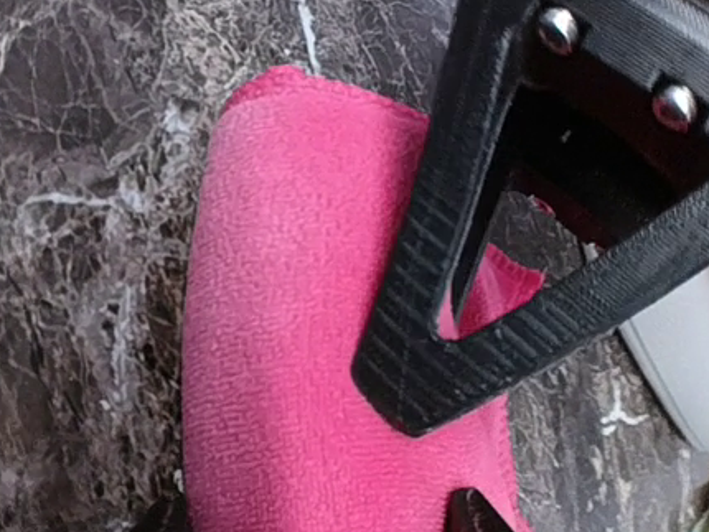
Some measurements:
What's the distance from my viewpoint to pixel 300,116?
10.6 cm.
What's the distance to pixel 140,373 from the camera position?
10.6 cm.
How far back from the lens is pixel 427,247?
8.4 cm.
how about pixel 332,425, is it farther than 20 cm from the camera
No.
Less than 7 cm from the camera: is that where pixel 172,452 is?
No.
